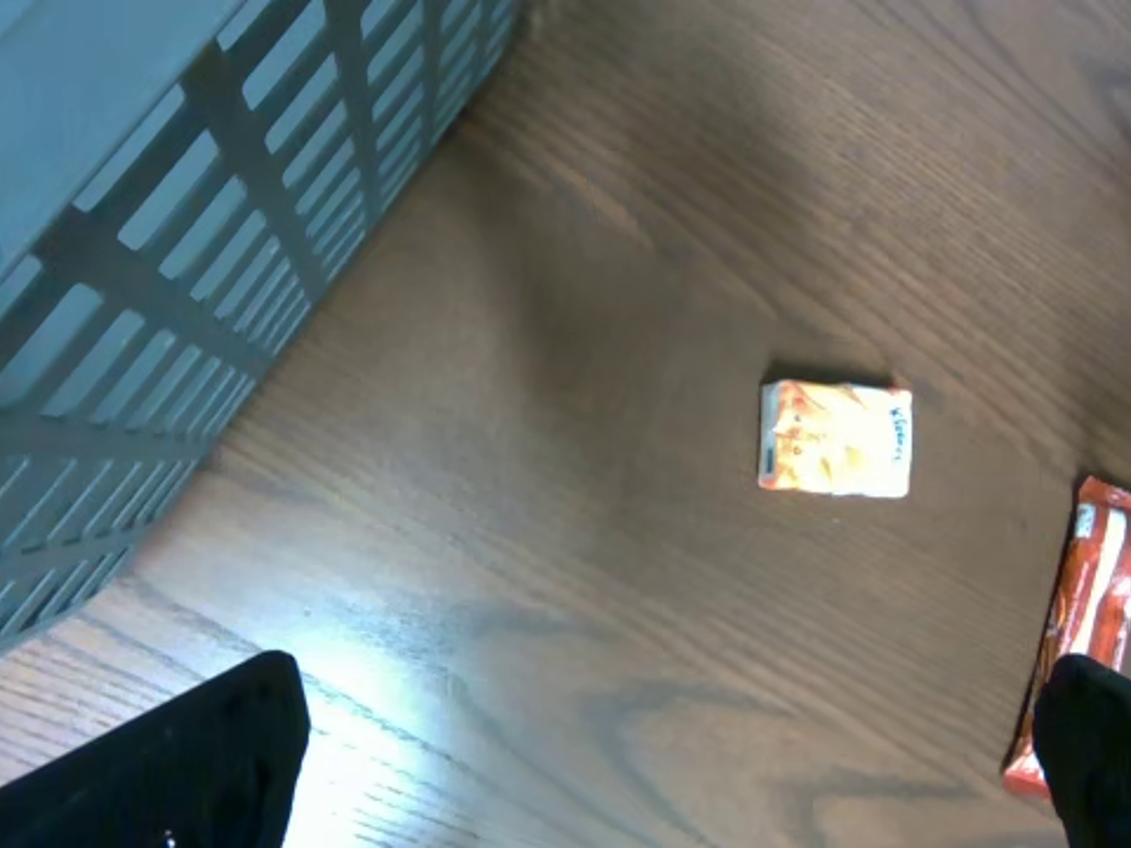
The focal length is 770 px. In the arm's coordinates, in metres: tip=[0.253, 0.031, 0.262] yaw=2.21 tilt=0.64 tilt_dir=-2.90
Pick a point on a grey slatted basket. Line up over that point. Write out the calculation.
Grey slatted basket: pixel (78, 399)
Where the gripper would land: (502, 570)
Error right in the picture ≈ -0.109 m
Error up in the picture ≈ 0.049 m
Picture right, in the arm's axes = (cos(yaw), sin(yaw)) = (cos(2.21), sin(2.21)) = (-0.597, 0.803)
Picture up, in the arm's axes = (-sin(yaw), cos(yaw)) = (-0.803, -0.597)
Move = error right × picture right + error up × picture up = -0.109 × (-0.597, 0.803) + 0.049 × (-0.803, -0.597) = (0.026, -0.117) m
Goal = tip + move = (0.253, 0.031) + (0.026, -0.117) = (0.279, -0.086) m
Length of the move = √(0.026² + (-0.117)²) = 0.120 m
Lined up already (within 0.02 m)? 0.120 ≥ 0.02, so no
